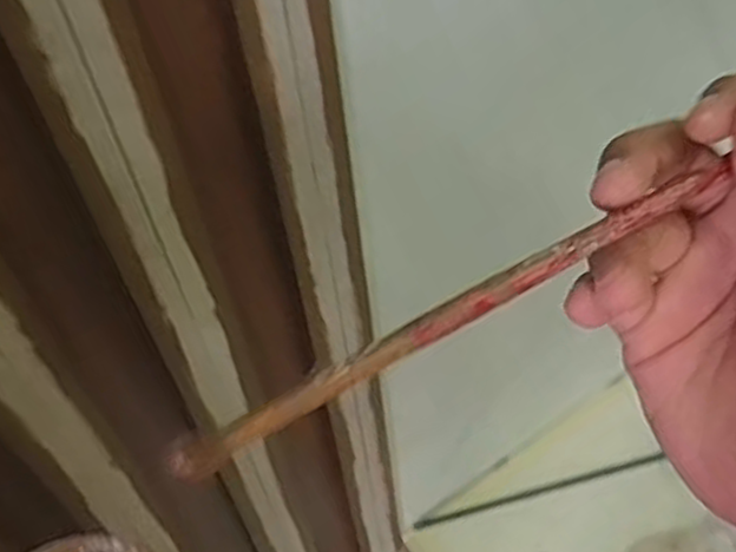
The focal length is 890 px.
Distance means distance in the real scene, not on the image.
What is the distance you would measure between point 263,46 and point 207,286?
160mm

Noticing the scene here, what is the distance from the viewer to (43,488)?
0.581m

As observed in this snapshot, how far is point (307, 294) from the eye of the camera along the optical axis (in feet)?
2.029

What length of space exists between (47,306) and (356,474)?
44.3cm

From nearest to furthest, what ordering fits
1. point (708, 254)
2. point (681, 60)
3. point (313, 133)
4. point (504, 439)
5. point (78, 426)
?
point (708, 254), point (313, 133), point (78, 426), point (681, 60), point (504, 439)

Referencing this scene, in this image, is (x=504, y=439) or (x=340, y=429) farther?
(x=504, y=439)

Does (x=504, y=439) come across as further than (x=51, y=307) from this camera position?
Yes

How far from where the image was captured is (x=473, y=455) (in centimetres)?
111.4

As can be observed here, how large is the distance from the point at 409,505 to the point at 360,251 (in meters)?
0.559

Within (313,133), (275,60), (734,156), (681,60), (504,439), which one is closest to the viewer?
(734,156)

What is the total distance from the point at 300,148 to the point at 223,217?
60 millimetres

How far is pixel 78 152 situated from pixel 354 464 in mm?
488

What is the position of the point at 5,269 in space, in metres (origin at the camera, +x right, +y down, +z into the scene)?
(-0.179, -0.003, 0.451)

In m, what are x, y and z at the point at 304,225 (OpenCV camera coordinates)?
(-0.039, -0.032, 0.564)

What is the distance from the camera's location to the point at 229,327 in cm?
58.4

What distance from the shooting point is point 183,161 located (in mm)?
471

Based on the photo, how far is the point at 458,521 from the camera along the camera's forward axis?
109.2 centimetres

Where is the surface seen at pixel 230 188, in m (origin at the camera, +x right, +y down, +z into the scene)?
(-0.077, -0.050, 0.505)

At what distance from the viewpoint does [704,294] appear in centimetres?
27.8

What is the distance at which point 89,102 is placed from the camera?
16.33 inches

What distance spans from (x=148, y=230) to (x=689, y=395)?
31.0cm

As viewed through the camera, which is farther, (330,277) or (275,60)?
(330,277)

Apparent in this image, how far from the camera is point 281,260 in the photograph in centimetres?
58.8
